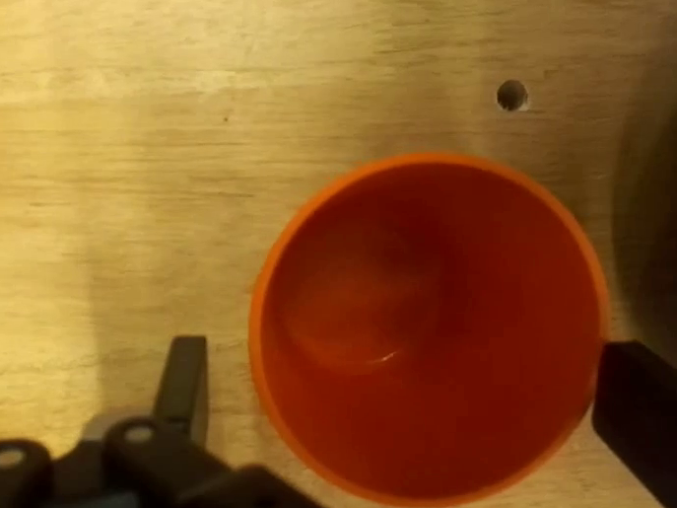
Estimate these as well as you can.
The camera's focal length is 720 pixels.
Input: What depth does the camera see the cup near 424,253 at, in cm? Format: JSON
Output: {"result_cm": 22.0}
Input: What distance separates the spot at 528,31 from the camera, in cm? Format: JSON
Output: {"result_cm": 23.9}
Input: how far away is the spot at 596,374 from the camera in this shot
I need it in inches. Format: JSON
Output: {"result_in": 6.2}
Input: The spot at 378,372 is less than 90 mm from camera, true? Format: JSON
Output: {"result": false}
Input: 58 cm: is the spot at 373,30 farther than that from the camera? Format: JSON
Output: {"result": false}
